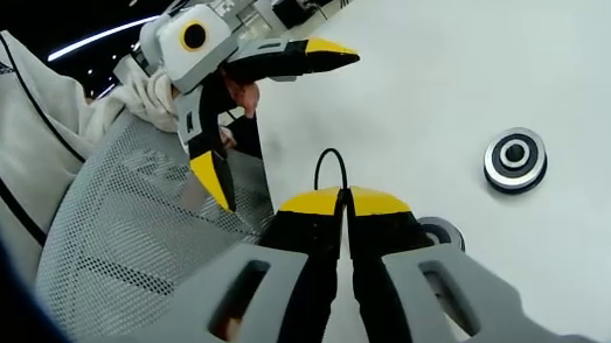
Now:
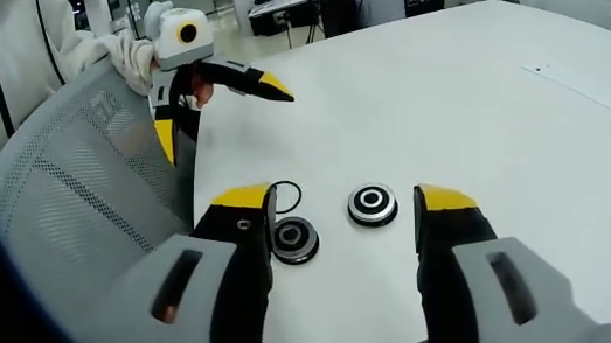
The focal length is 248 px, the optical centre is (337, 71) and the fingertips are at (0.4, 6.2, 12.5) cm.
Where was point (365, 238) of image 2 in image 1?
[518, 211]
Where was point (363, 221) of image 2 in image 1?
[511, 188]
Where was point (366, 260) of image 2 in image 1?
[530, 240]
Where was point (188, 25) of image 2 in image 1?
[191, 26]
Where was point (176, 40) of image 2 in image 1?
[184, 50]
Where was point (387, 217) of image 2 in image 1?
[538, 176]
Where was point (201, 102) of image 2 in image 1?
[250, 109]
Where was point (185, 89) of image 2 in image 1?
[223, 104]
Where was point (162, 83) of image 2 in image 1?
[189, 109]
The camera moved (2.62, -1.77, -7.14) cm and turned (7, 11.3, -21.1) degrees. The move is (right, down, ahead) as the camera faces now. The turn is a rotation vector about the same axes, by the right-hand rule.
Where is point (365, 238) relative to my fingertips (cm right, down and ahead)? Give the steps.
Match in image 1: (518, 211)
Lens distortion: too large to triangulate
Depth by eye ≈ 17.5 cm
Right of the camera ≈ 2.3 cm
Down from the camera ≈ 14.2 cm
Offset = (right, down, depth) − fingertips = (2.3, 14.2, 17.5) − (0.4, 6.2, 12.5) = (1.9, 8.0, 5.0) cm
Between the fingers? no
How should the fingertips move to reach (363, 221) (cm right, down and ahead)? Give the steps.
Match in image 1: (511, 188)
Lens distortion: too large to triangulate
Depth by eye ≈ 18.0 cm
Right of the camera ≈ 2.2 cm
Down from the camera ≈ 12.6 cm
Offset = (right, down, depth) − fingertips = (2.2, 12.6, 18.0) − (0.4, 6.2, 12.5) = (1.8, 6.4, 5.5) cm
Between the fingers? no
